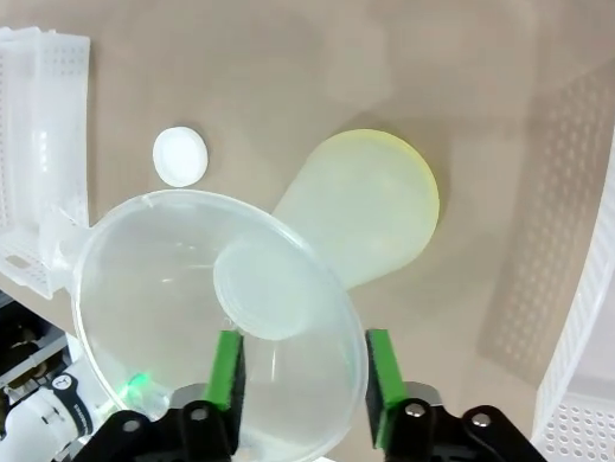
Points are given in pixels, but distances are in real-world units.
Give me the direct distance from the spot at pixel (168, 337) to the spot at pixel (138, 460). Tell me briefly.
About 7.0 cm.

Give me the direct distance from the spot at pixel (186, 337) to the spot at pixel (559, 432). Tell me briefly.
About 27.8 cm.

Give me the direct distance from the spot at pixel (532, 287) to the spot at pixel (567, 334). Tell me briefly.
About 4.4 cm.

